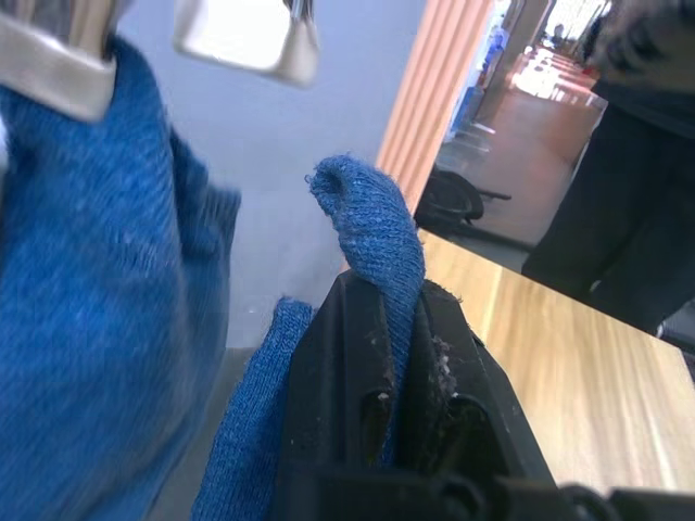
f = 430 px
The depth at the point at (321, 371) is 65 mm.
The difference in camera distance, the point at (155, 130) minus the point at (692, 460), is -232 mm.
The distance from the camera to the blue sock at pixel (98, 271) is 74 mm.
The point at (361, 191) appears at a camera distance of 82 mm.
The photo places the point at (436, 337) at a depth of 70 mm.
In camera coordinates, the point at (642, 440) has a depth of 312 mm.
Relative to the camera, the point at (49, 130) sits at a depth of 71 mm.
